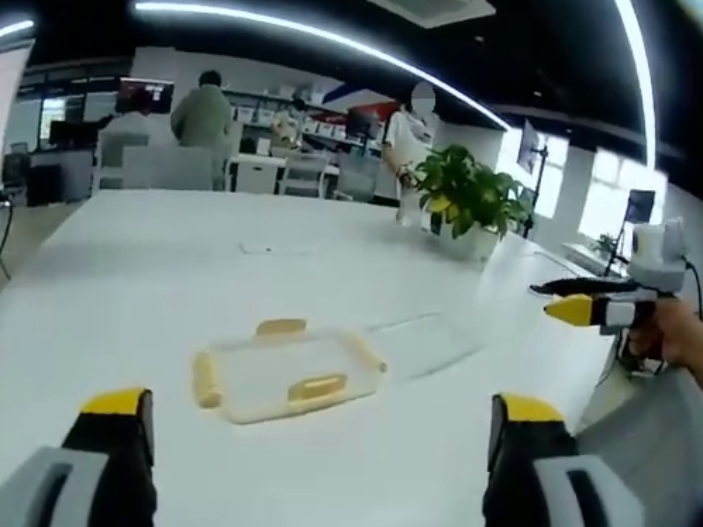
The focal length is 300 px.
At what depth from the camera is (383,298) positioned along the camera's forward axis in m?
0.503

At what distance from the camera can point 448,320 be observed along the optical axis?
1.566ft

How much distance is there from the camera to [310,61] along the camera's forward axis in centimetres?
502.4

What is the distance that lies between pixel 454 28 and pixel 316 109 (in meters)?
3.825

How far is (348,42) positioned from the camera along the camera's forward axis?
11.706 feet

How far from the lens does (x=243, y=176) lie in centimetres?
282.1

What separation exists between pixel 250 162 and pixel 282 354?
290.3cm

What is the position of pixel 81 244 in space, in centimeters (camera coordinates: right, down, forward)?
(-51.8, -3.4, 39.4)

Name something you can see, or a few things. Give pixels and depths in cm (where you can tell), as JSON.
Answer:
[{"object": "clear container", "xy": [286, 381]}, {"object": "white bench", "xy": [89, 331], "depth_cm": 23.2}]

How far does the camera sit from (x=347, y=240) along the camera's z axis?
779 millimetres

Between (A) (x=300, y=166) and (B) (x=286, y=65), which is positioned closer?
(A) (x=300, y=166)

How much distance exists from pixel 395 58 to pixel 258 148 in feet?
9.917

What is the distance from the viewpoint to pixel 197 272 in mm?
431

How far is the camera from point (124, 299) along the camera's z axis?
0.308 metres

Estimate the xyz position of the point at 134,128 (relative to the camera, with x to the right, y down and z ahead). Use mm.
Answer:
(-1650, -1047, 1662)

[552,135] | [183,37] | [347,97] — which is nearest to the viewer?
[183,37]

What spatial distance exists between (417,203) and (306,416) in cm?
96.0

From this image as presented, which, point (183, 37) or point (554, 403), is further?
point (183, 37)
